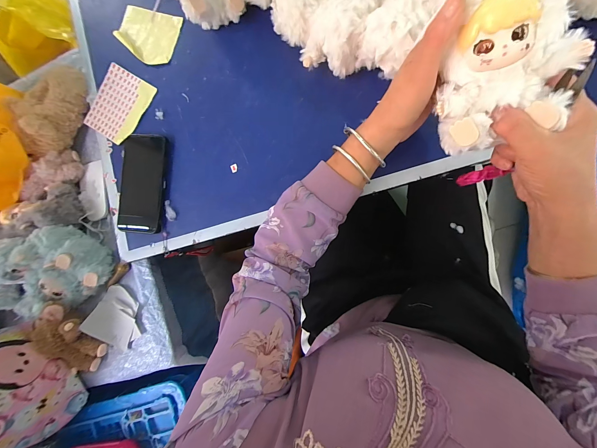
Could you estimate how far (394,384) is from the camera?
0.822 feet

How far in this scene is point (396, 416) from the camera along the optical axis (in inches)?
8.62

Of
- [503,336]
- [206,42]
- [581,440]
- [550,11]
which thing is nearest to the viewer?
[550,11]

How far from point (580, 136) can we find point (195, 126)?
48.0 centimetres

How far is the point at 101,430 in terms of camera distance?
1.512ft

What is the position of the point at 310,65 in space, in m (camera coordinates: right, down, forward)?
(0.017, -0.226, 0.365)

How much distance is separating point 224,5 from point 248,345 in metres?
0.48

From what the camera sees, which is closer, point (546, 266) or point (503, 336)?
point (546, 266)

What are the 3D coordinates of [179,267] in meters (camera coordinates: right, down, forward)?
(-0.249, 0.091, 0.533)

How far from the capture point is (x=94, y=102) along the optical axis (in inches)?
18.30

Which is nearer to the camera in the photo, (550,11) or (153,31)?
(550,11)

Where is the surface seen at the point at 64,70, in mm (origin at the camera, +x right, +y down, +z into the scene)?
(-421, -276, 461)

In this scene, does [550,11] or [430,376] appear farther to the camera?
[430,376]

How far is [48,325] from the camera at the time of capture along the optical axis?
17.16 inches

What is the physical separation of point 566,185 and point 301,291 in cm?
29.1

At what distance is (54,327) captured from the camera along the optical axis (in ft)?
1.43

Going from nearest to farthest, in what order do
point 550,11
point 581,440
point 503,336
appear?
point 550,11, point 581,440, point 503,336

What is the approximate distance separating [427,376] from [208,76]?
521mm

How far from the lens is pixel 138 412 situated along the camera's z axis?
0.45 meters

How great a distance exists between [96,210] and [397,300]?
571mm

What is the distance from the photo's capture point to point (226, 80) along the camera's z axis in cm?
42.6

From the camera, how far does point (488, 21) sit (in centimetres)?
20.6

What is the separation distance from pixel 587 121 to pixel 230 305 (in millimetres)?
392
